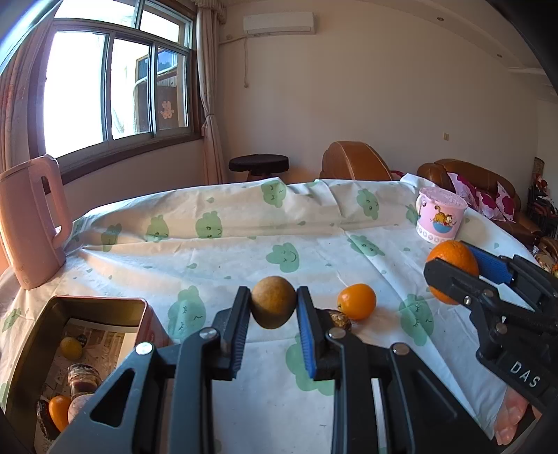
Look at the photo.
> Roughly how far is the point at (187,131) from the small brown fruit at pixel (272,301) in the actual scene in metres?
2.2 metres
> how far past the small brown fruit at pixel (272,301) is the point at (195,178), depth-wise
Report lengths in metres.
The gap is 1.9 metres.
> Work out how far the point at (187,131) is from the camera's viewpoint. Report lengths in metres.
About 1.8 metres.
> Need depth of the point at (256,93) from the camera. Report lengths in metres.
Roughly 2.0 metres.
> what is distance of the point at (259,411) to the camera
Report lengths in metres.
Somewhere near 0.1 metres.
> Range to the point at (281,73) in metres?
It's 1.8 metres away.
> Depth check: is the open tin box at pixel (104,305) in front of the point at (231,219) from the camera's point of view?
Yes
